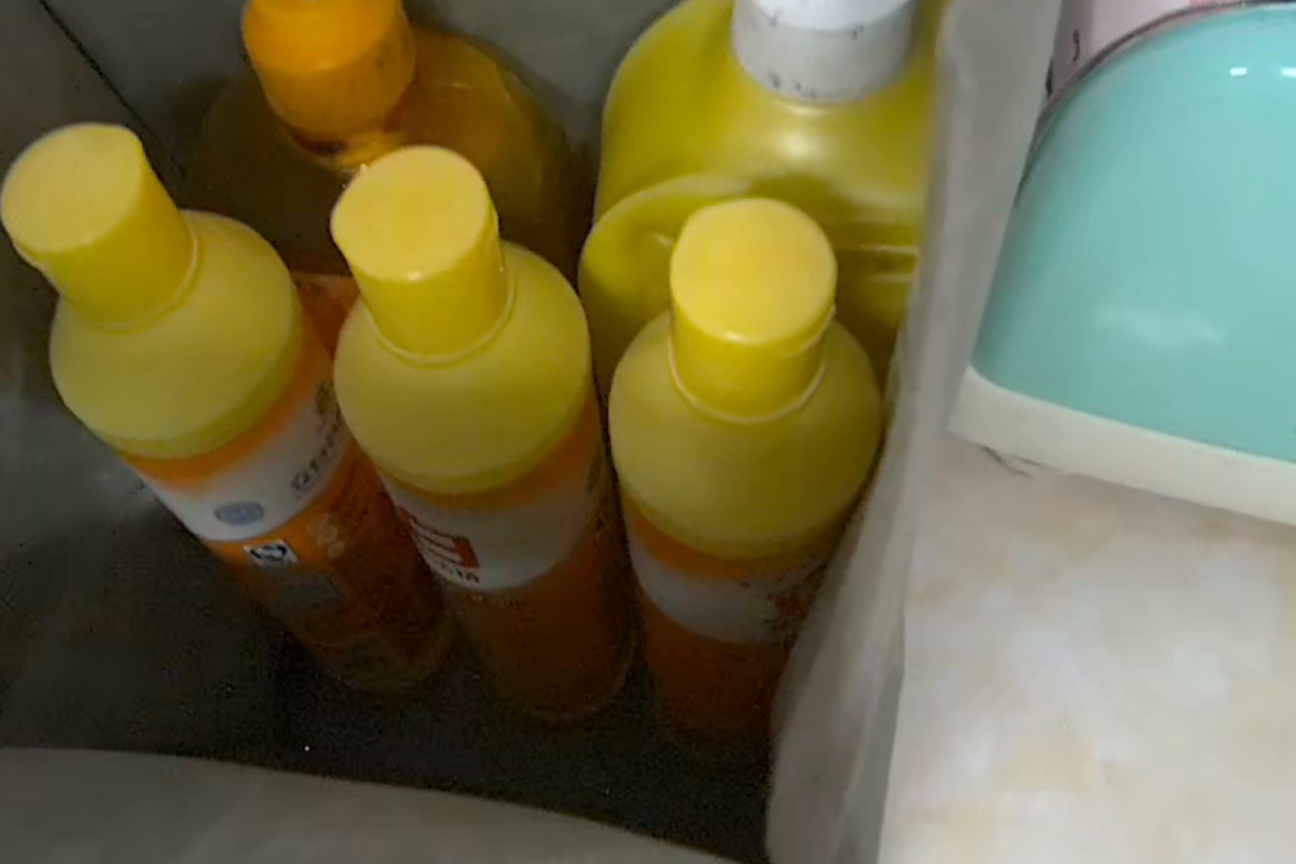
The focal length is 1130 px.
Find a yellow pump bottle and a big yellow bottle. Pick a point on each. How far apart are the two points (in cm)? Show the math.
Yellow pump bottle: at (365, 84), depth ~ 24.9 cm
Big yellow bottle: at (188, 357), depth ~ 23.4 cm
Offset across the image ~ 6.7 cm
Depth offset = 24.9 - 23.4 = 1.5 cm
Straight-line distance = sqrt(offset across the image**2 + depth offset**2) = sqrt(6.7**2 + 1.5**2) = 6.9 cm
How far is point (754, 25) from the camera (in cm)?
21.8
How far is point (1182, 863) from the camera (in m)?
0.366
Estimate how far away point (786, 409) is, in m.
0.208
